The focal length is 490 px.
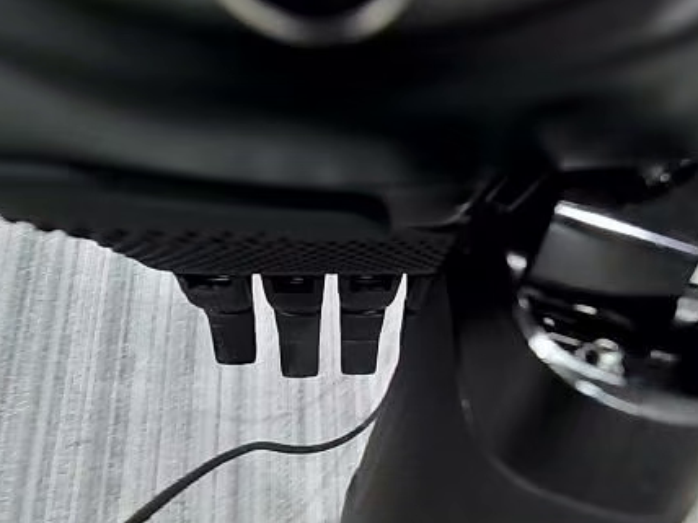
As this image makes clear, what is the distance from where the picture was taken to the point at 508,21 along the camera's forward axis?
1.91 inches

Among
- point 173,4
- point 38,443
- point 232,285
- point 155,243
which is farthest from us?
point 38,443

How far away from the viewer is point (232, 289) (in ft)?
0.372

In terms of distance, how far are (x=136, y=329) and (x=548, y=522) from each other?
0.714 m

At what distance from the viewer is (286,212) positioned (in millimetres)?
63

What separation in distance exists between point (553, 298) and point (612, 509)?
2.8cm

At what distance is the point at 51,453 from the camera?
0.616 m

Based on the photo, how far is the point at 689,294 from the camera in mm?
63

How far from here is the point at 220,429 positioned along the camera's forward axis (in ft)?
2.119

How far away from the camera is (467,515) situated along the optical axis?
0.226 feet

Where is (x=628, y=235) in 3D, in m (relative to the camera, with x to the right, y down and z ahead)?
(0.033, -0.003, 0.060)

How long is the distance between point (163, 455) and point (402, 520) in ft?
2.088

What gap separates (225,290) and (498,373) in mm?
70

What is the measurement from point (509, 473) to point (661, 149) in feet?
0.141

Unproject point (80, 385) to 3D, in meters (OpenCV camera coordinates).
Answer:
(-0.361, 0.167, 0.654)

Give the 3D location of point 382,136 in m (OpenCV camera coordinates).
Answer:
(0.004, -0.013, 0.056)

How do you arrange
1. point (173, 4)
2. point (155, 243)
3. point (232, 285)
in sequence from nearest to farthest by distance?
point (173, 4), point (155, 243), point (232, 285)

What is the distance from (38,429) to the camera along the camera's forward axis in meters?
0.628

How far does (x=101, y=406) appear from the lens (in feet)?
2.109

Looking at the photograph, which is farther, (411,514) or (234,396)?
(234,396)

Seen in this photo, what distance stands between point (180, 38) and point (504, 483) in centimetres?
6.4

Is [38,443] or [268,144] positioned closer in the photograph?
[268,144]
